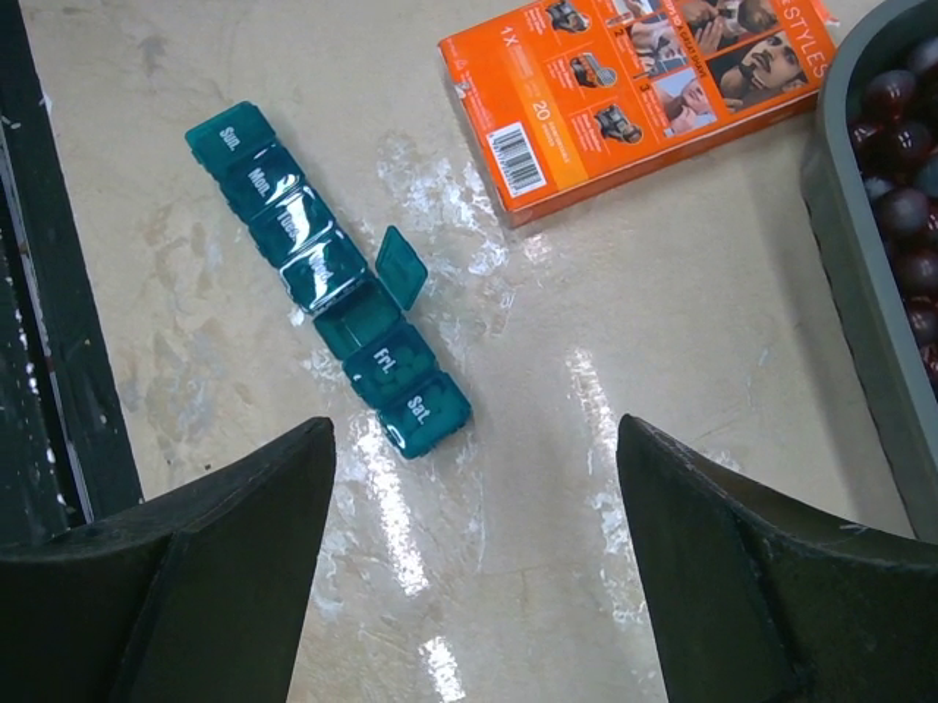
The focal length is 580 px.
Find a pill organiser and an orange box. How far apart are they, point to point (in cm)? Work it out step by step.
Pill organiser: at (356, 306), depth ≈ 28.4 cm
Orange box: at (584, 95), depth ≈ 27.8 cm
Gap in the image plane ≈ 15.1 cm
Depth gap = 28.4 - 27.8 = 0.6 cm
Distance = sqrt(gap in the image plane^2 + depth gap^2) = sqrt(15.1^2 + 0.6^2) = 15.1 cm
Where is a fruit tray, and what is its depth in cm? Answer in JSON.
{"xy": [900, 396], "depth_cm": 22.1}
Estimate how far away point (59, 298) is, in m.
0.32
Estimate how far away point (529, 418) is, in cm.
28.7
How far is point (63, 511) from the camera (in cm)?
29.9
